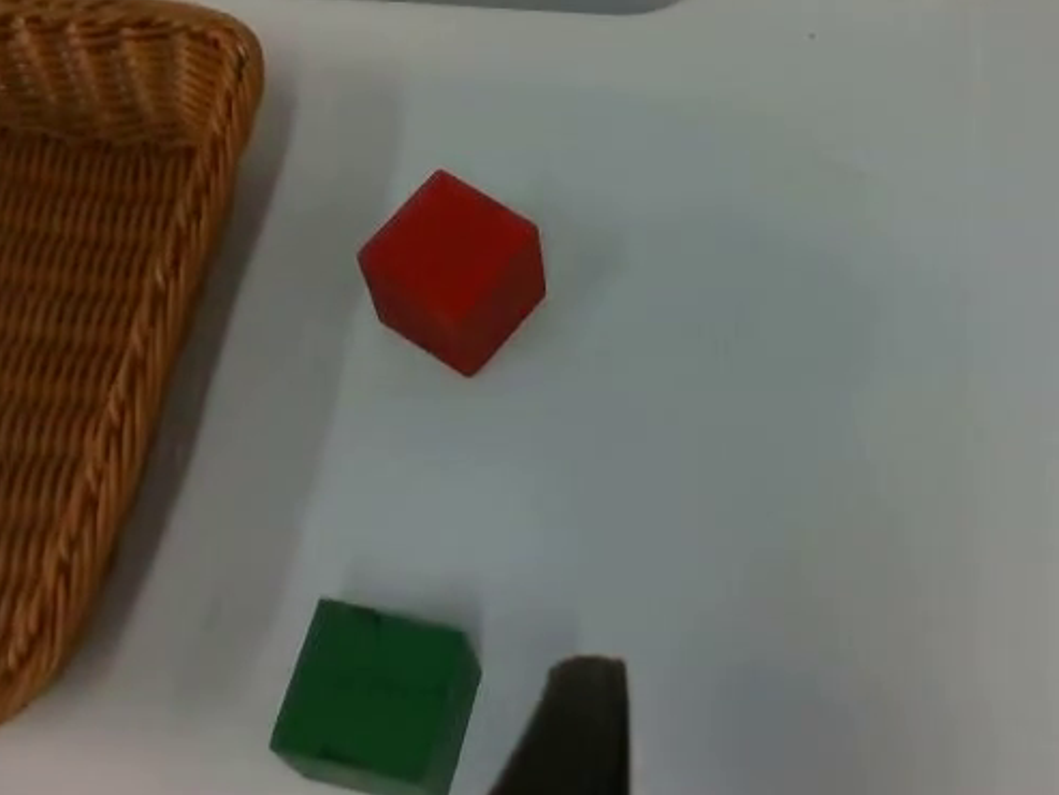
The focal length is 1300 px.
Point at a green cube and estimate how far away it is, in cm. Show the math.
Pixel: (374, 699)
Edge pixels: (294, 678), (468, 725)
Span in the image = sqrt((468 - 294)^2 + (725 - 678)^2) = 180 px
True span ≈ 6.1 cm
Depth = focal length * true span / span in the image = 1300 * 6.1 / 180 = 44.1 cm
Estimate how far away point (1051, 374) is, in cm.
50.9
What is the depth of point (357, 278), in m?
0.541
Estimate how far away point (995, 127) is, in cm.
56.6
